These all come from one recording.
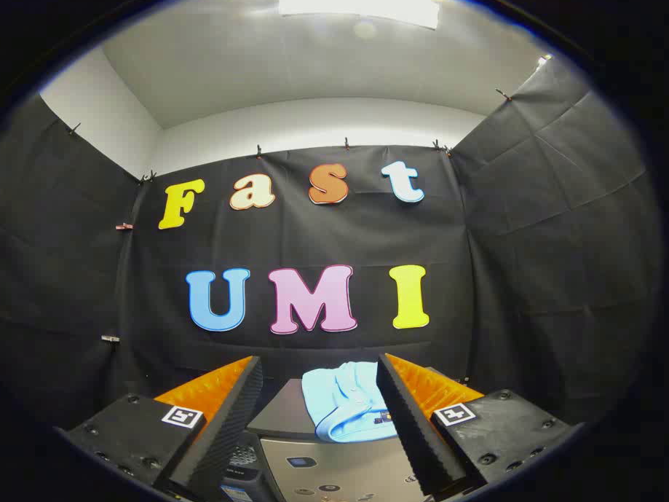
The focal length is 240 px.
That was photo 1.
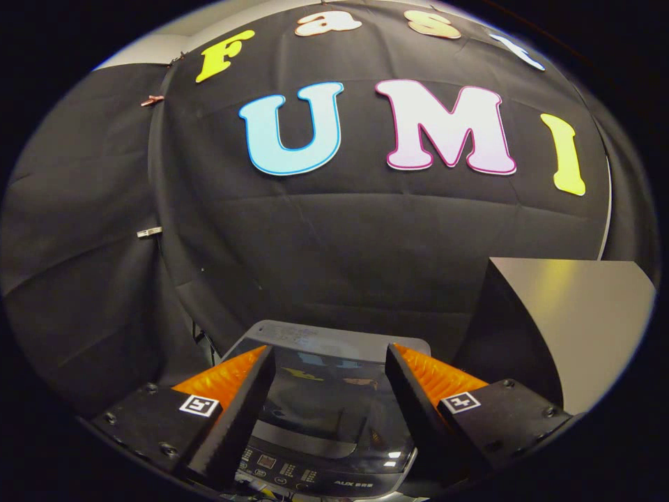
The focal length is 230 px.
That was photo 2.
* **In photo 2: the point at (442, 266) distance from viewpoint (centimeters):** 55.4
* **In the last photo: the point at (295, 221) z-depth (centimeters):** 62.1
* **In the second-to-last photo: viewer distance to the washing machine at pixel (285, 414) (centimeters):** 32.5
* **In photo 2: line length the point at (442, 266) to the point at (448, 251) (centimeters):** 4.8
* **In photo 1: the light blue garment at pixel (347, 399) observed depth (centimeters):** 33.5
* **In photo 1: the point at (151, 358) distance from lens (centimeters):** 78.5
